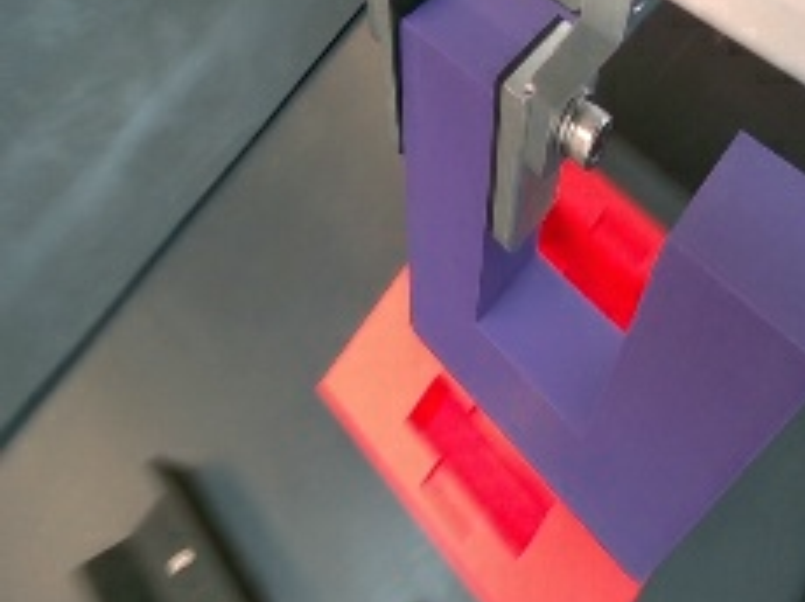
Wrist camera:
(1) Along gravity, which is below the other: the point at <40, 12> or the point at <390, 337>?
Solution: The point at <390, 337> is lower.
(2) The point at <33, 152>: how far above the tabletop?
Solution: It's 84 millimeters up.
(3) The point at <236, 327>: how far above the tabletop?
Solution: Its height is 0 millimeters.
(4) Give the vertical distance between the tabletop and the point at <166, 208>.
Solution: It's 17 millimeters up.
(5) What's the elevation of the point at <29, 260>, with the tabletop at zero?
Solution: It's 52 millimeters up.
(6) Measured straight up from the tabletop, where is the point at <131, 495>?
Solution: It's 0 millimeters up.
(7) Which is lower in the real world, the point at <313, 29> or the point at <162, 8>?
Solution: It's the point at <313, 29>.
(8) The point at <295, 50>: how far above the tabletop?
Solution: It's 17 millimeters up.
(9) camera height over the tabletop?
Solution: The camera is at 433 millimeters.
